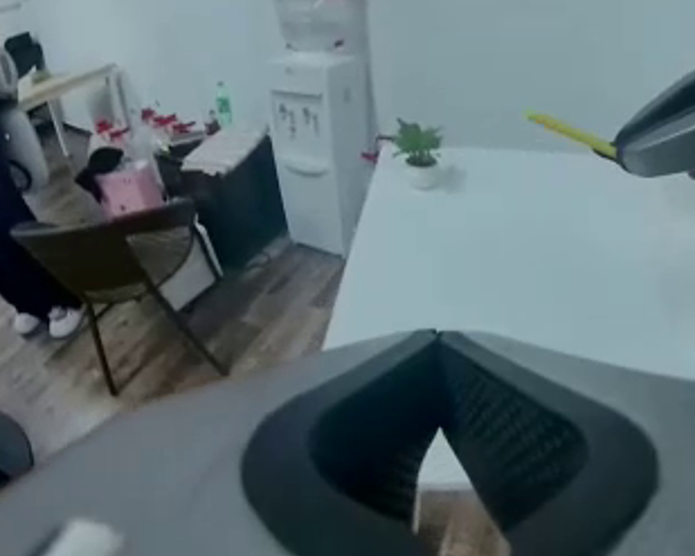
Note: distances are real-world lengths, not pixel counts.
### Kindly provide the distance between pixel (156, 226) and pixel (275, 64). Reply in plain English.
From pixel (156, 226) to pixel (275, 64) it is 0.672 metres.

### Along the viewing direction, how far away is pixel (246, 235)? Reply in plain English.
By my estimate, pixel (246, 235) is 1.528 metres from the camera.

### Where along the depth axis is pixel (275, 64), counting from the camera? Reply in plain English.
The distance between the lens and pixel (275, 64) is 1.046 metres.

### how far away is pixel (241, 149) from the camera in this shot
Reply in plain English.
Measured from the camera, pixel (241, 149) is 1.313 metres away.

